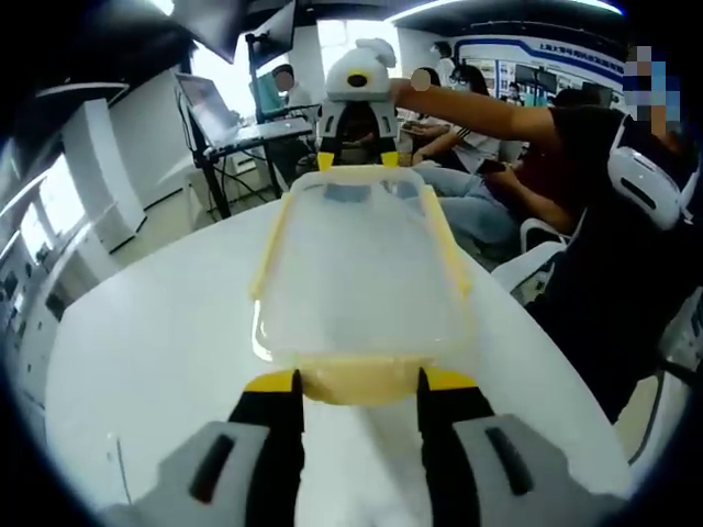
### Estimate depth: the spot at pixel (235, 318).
The depth is 26 centimeters.

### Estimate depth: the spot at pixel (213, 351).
The depth is 22 centimeters.

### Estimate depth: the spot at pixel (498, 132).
The depth is 35 centimeters.

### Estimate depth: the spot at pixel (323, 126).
The depth is 25 centimeters.

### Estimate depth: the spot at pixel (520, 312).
The depth is 22 centimeters.

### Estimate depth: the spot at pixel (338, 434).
The depth is 16 centimeters.

